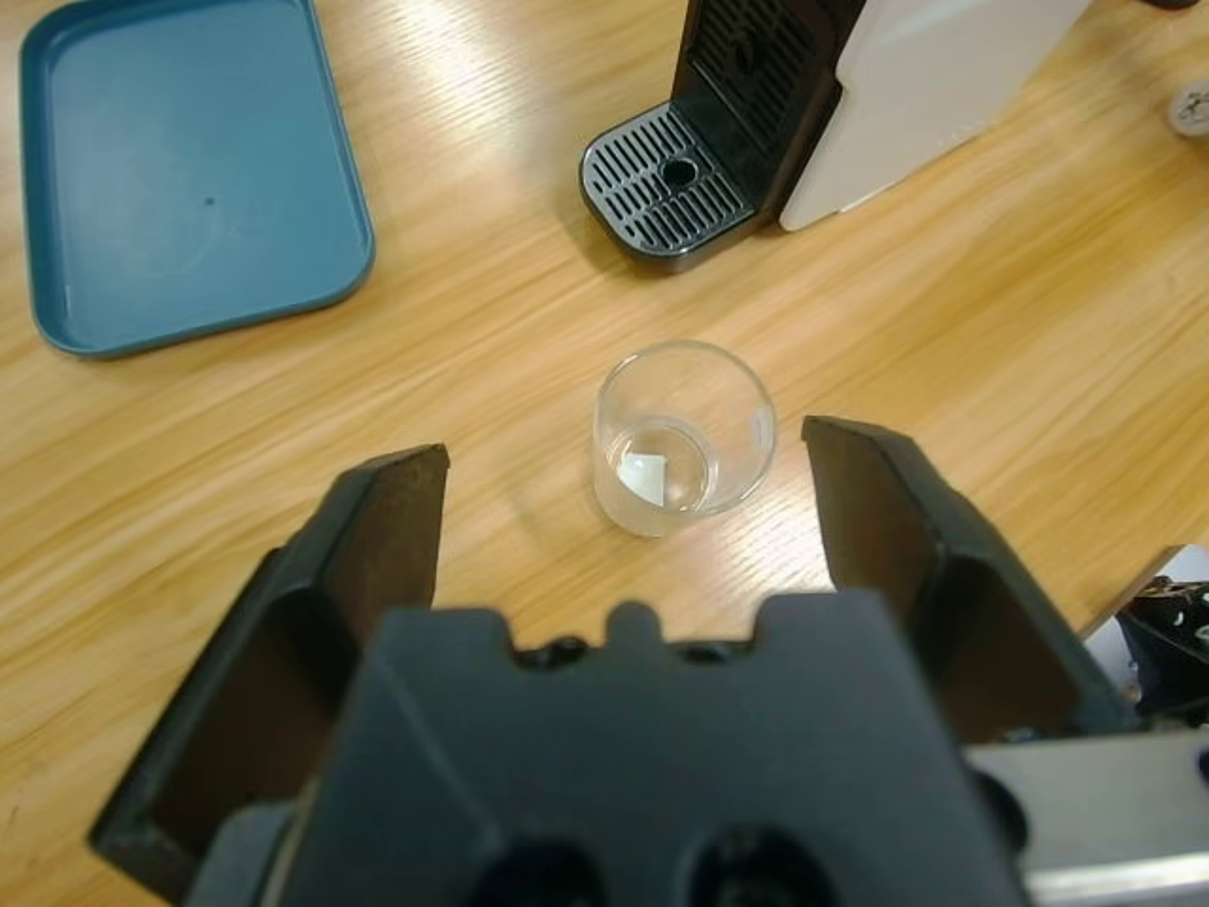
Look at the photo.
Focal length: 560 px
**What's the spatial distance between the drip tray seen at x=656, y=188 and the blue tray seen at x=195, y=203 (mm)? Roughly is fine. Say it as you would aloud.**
two hundred forty-nine millimetres

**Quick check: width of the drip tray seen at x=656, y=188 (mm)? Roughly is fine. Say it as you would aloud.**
seventy-one millimetres

